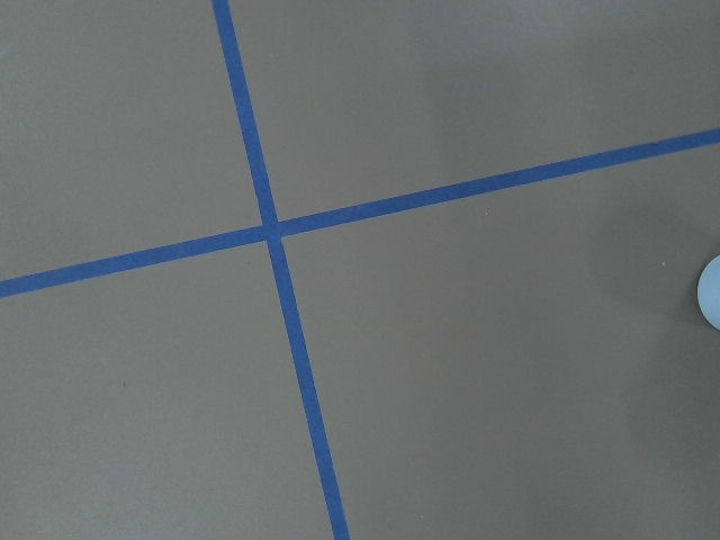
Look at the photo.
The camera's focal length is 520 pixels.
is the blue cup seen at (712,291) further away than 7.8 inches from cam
Yes
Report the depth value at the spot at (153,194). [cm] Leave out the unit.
33.1
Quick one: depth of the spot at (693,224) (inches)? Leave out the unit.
14.3
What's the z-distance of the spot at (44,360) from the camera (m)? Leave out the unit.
0.327
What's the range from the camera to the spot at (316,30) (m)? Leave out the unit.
0.339
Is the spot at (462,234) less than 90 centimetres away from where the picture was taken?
Yes
